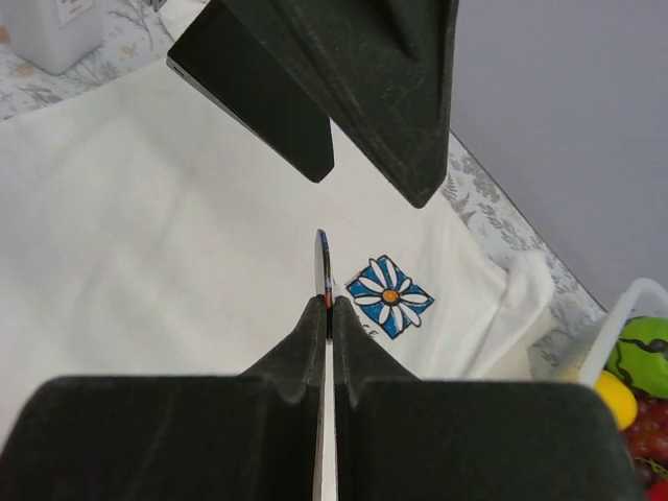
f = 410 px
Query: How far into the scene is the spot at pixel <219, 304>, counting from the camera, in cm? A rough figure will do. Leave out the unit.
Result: 36
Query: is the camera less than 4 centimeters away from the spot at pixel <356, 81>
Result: No
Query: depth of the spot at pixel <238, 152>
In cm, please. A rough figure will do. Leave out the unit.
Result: 43
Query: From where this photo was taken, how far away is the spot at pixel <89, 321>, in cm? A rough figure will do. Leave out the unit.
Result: 31
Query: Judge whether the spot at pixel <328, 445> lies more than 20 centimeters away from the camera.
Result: No
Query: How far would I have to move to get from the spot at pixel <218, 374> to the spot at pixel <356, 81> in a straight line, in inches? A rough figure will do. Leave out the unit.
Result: 12
